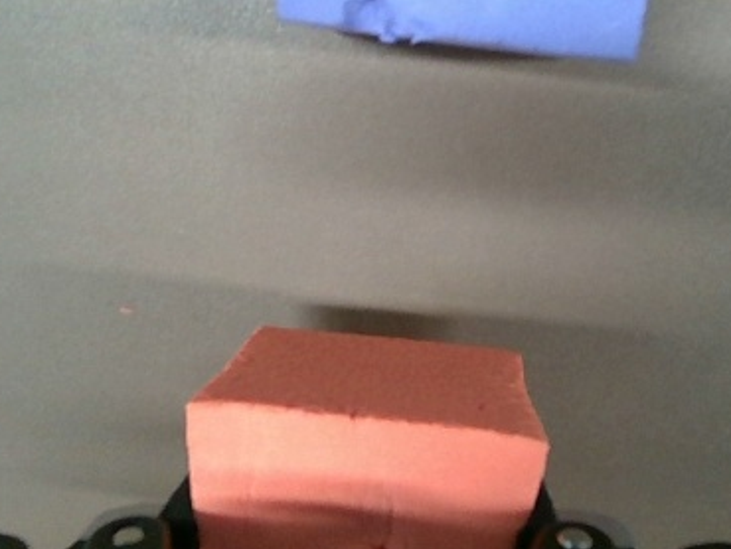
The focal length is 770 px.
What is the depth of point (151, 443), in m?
0.211
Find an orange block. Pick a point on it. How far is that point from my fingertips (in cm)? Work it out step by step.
Where the fingertips would meet: pixel (371, 499), depth ≈ 16.4 cm
Orange block: pixel (366, 469), depth ≈ 12.0 cm
Forward = object depth - fingertip depth = 12.0 - 16.4 = -4.4 cm
Right of the fingertips ≈ 0.2 cm
Down from the fingertips ≈ -2.2 cm
Straight-line distance = √(forward² + right² + down²) = √((-4.4)² + 0.2² + (-2.2)²) = 4.9 cm
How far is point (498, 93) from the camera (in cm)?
18.8
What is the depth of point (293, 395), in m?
0.122
